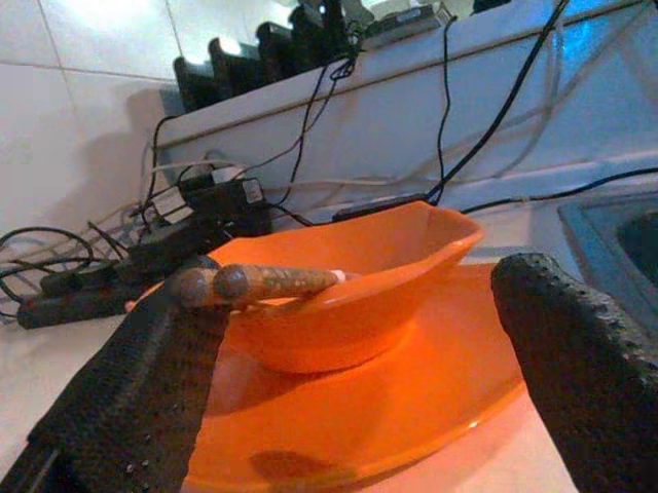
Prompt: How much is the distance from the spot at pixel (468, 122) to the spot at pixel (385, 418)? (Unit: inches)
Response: 17.0 in

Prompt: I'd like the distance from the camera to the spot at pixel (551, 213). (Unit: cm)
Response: 43.5 cm

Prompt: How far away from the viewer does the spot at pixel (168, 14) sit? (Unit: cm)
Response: 81.4 cm

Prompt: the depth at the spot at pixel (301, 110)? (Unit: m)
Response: 0.606 m

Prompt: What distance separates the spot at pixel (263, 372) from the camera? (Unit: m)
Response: 0.229 m

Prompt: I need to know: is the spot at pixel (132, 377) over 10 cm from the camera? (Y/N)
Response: N

